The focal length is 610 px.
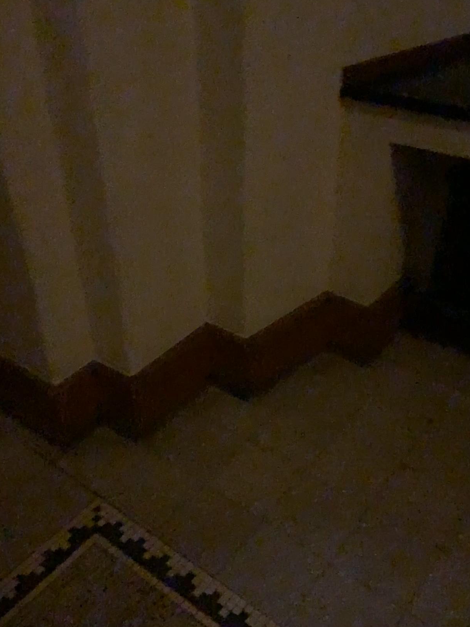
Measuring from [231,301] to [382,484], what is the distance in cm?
68

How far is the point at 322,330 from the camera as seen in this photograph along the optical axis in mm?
2170

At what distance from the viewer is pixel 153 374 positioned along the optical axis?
1838 millimetres

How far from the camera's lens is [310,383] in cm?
206

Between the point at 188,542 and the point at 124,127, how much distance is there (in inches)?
40.3

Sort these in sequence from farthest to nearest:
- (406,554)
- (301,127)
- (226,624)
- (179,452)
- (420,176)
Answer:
(420,176)
(179,452)
(301,127)
(406,554)
(226,624)

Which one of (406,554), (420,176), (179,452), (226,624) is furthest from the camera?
(420,176)

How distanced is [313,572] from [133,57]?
4.13 ft

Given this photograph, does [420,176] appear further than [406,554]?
Yes

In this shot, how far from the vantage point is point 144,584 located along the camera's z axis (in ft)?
4.80

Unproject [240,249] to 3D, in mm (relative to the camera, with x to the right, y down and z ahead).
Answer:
(16, -184, 1756)

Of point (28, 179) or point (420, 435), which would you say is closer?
point (28, 179)

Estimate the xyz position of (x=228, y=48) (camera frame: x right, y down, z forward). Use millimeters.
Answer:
(-14, -629, 1452)

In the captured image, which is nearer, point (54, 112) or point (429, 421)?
point (54, 112)

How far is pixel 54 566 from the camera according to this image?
1509 mm

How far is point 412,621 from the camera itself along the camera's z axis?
138cm

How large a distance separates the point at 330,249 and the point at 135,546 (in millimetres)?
1087

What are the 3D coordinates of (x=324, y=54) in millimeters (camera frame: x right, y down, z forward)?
(240, -691, 1627)

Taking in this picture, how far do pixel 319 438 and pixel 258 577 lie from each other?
0.50m

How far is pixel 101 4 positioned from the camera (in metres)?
1.24

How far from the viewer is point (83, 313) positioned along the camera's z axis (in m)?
1.70

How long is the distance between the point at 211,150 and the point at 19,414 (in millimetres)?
1010

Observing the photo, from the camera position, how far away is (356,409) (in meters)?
1.95
